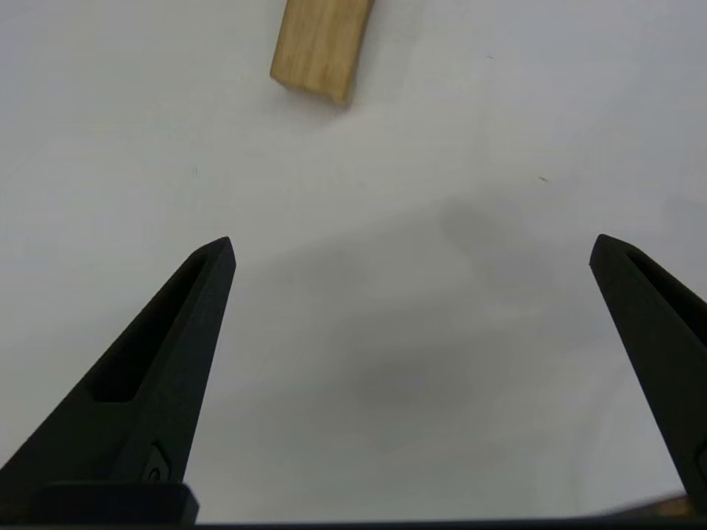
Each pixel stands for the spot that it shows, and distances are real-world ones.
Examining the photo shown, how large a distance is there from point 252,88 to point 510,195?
11.9 cm

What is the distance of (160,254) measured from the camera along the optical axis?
22.1cm

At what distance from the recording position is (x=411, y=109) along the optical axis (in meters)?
0.200

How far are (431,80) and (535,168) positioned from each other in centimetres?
5.8

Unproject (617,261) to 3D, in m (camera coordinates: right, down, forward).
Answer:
(0.061, -0.001, 0.105)

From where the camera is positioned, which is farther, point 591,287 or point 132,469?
point 591,287

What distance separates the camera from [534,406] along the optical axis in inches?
8.67

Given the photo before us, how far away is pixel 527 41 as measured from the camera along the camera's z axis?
0.191 m

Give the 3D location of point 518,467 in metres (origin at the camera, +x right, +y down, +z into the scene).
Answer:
(0.081, 0.100, 0.227)

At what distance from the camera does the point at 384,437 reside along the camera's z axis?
0.751ft

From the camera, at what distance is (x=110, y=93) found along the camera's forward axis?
20.9 centimetres

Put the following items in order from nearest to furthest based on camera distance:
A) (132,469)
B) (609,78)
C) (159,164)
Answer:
(132,469) → (609,78) → (159,164)

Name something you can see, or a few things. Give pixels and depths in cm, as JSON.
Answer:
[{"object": "arched block", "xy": [320, 47], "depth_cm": 16.9}]

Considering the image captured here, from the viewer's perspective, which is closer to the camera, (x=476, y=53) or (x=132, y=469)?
(x=132, y=469)

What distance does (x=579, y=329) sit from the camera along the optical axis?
0.211m

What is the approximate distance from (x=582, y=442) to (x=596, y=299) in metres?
0.072

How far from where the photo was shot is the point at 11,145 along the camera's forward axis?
0.217 meters

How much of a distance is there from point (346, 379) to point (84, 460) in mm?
165
